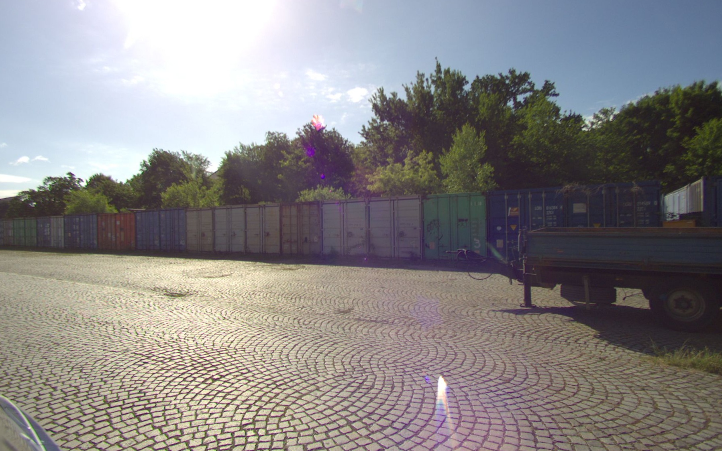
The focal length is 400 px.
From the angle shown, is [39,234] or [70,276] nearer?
[70,276]

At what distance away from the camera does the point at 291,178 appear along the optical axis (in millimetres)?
41014

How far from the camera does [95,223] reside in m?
28.2

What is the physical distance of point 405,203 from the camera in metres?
16.0

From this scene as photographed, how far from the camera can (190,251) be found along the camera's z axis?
22.7m

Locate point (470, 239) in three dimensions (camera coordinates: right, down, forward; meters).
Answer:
(3.97, 0.49, 14.64)

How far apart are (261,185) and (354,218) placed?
3884cm

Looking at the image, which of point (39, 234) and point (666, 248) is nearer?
point (666, 248)

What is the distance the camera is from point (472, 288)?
30.6 feet

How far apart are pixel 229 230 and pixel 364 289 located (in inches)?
535

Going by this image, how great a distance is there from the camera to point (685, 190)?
14.8 metres

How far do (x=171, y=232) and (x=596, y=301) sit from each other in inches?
906

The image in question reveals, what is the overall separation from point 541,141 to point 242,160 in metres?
33.8

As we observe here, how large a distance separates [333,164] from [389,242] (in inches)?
1039

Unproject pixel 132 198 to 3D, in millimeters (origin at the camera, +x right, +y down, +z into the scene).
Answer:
(-35264, -3973, 60605)

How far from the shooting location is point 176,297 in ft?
32.0

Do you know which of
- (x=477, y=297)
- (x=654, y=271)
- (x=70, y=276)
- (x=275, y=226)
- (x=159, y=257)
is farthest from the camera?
(x=159, y=257)

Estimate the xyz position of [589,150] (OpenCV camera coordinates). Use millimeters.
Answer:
(19612, -6248, 35107)

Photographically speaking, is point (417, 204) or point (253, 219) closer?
point (417, 204)

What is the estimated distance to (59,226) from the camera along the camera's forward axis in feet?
102

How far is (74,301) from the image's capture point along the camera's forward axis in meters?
8.27

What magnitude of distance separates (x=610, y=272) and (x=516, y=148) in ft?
118

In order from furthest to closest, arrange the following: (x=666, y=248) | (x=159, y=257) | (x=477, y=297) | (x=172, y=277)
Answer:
1. (x=159, y=257)
2. (x=172, y=277)
3. (x=477, y=297)
4. (x=666, y=248)
